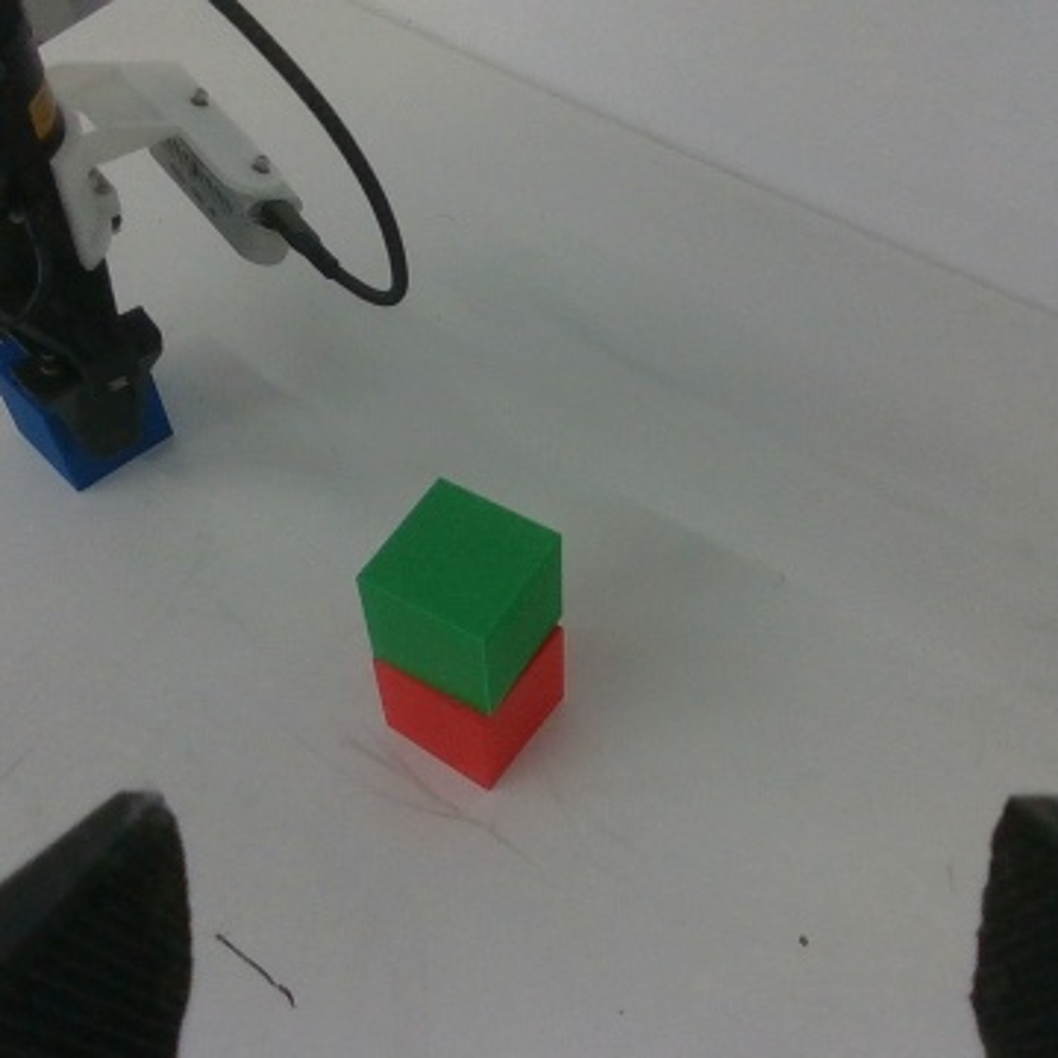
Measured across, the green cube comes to 6.7 centimetres.
